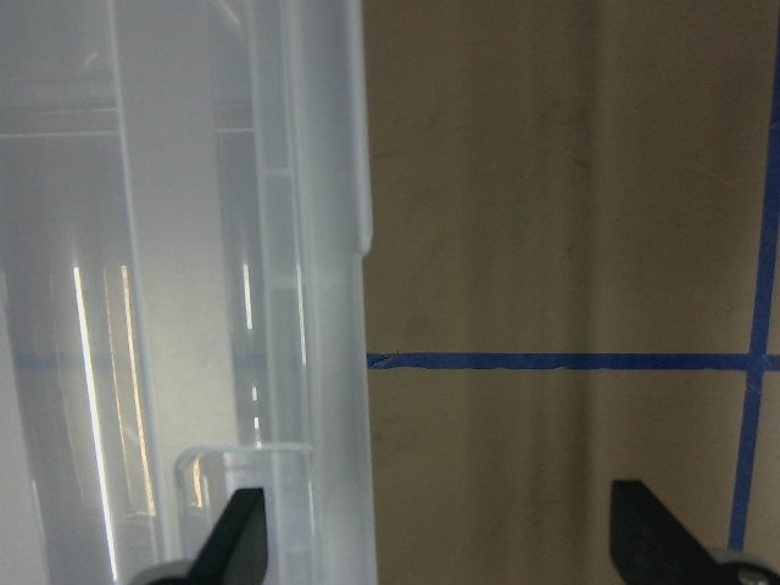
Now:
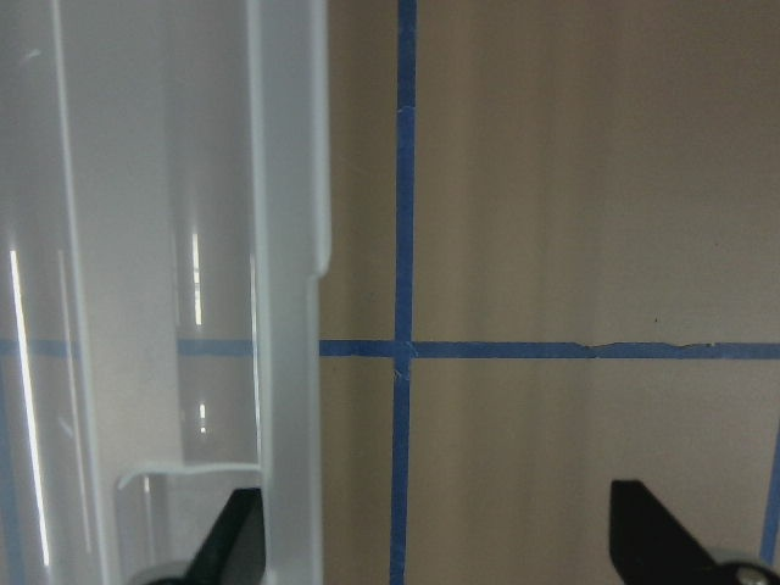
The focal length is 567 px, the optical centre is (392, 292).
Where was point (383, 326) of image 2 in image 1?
[738, 339]
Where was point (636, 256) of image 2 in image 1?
out of view
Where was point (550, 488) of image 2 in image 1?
out of view
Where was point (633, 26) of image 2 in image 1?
out of view
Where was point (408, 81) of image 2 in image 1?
out of view
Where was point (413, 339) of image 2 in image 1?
[767, 352]
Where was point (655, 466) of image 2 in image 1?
out of view
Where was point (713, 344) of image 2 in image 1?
out of view
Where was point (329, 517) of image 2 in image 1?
hidden
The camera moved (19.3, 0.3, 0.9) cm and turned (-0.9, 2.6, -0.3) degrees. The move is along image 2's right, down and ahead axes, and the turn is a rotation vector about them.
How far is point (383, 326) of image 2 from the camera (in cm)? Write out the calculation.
Same point in image 1: (738, 339)
Lens distortion: small
Corrected for the turn = (738, 339) rotated by (0.9, -2.6, 0.3) degrees = (703, 331)
Shift in x = 703 − 383 = 320 px
Pixels from centre = 703 − 392 = 311 px
Depth = (focal length × move right − pixels from centre × move ahead) / shift = (567 × 19.3 − 311 × 0.9) / 320 = (10943.1 − 279.9) / 320 = 10663.2 / 320 = 33.3 cm
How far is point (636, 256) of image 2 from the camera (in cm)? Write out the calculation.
Same point in image 1: out of view, so can't triangulate
Depth ≈ 32.8 cm
